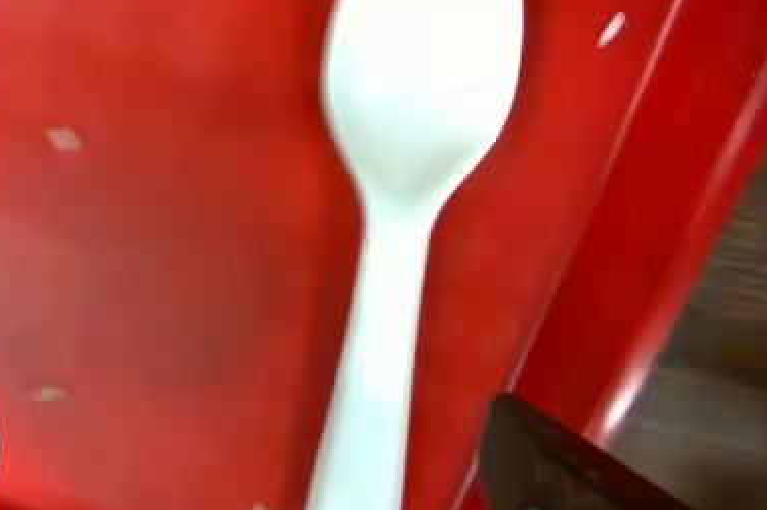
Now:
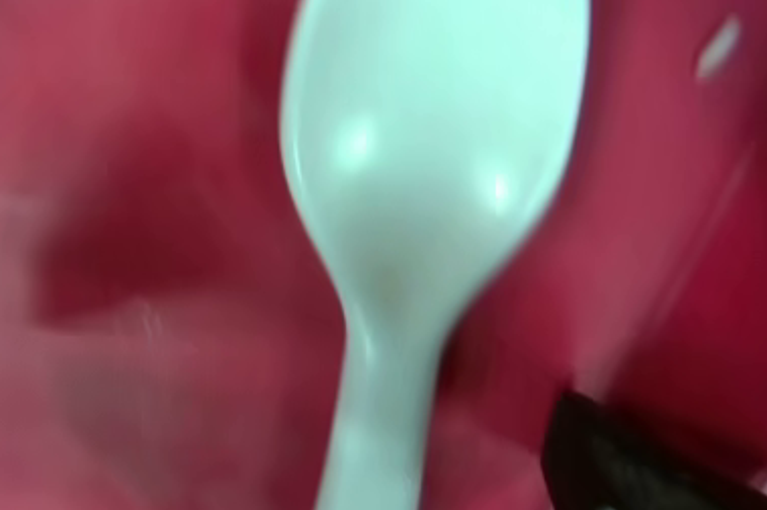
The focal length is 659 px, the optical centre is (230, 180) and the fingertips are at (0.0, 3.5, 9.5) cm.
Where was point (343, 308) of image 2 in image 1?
[362, 205]
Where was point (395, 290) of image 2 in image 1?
[398, 189]
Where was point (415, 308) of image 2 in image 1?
[412, 203]
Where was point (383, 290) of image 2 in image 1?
[390, 189]
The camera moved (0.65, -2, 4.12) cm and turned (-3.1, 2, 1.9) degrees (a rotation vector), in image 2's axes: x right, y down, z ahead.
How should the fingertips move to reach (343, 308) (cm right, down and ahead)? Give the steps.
Match in image 1: (362, 205)
Lens distortion: small
With the camera's turn undone = (362, 205) rotated by (3.1, -2, -1.9) degrees = (338, 165)
Parallax in y = 165 - 308 = -143 px
Pixels from centre = 165 - 180 = -15 px
Depth = (focal length * move down - pixels from centre * move ahead) / parallax = (659 * (-2) - (-15) * 4.12) / (-143) = (-1318 - (-61.8)) / (-143) = -1256.2 / (-143) = 8.8 cm
Right of the camera = (x - centre x) * depth / focal length = (343 - 230) * 8.8 / 659 = 1.5 cm
Down from the camera = (y - centre y) * depth / focal length = (308 - 180) * 8.8 / 659 = 1.7 cm
From the fingertips = (right, down, depth) - fingertips = (1.5, 1.7, 8.8) - (0.0, 3.5, 9.5) = (1.5, -1.8, -0.7) cm
Would the fingertips close on that exact spot? no
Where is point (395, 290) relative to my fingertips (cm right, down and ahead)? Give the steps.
Match in image 1: (398, 189)
Lens distortion: small
With the camera's turn undone = (398, 189) rotated by (3.1, -2, -1.9) degrees = (373, 148)
Parallax in y = 148 - 290 = -142 px
Pixels from centre = 148 - 180 = -32 px
Depth = (focal length * move down - pixels from centre * move ahead) / parallax = (659 * (-2) - (-32) * 4.12) / (-142) = (-1318 - (-131.84)) / (-142) = -1186.16 / (-142) = 8.4 cm
Right of the camera = (x - centre x) * depth / focal length = (395 - 230) * 8.4 / 659 = 2.1 cm
Down from the camera = (y - centre y) * depth / focal length = (290 - 180) * 8.4 / 659 = 1.4 cm
From the fingertips = (right, down, depth) - fingertips = (2.1, 1.4, 8.4) - (0.0, 3.5, 9.5) = (2.1, -2.1, -1.1) cm
Would the fingertips close on that exact spot? no
